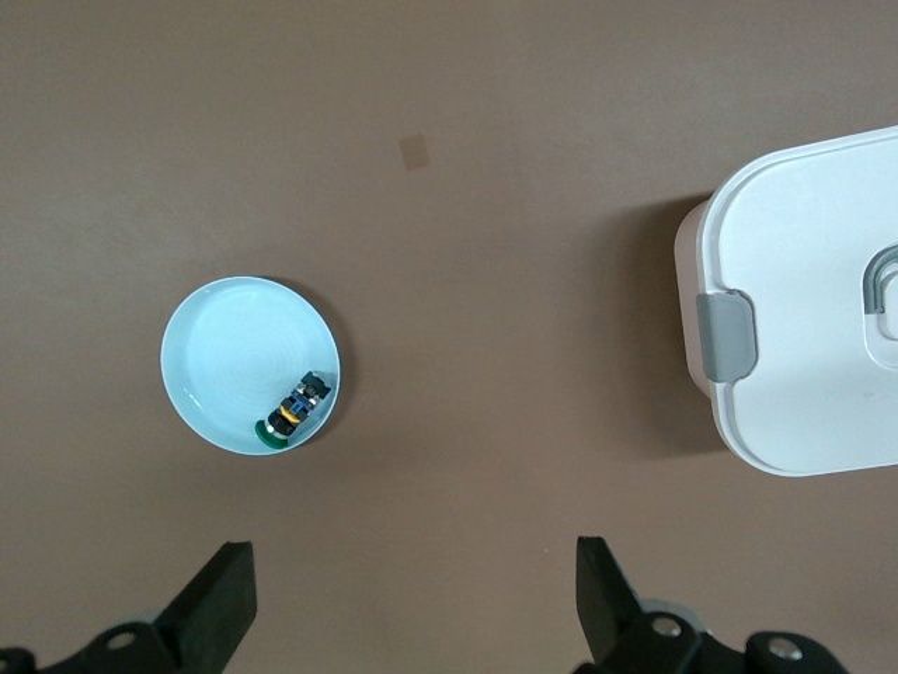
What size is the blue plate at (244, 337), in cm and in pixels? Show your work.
Actual span ≈ 18.7 cm
Edge pixels: (185, 300), (315, 430)
Span in the image = √((315 − 185)² + (430 − 300)²) = 184 px
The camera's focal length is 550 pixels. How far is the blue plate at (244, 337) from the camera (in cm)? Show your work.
Distance = focal length × actual span / span in the image = 550 × 18.7 / 184 = 55.9 cm
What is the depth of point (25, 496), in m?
0.613
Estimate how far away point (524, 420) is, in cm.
56.5
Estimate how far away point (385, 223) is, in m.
0.537
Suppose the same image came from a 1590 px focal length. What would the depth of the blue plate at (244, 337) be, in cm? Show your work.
Distance = focal length × actual span / span in the image = 1590 × 18.7 / 184 = 161.6 cm
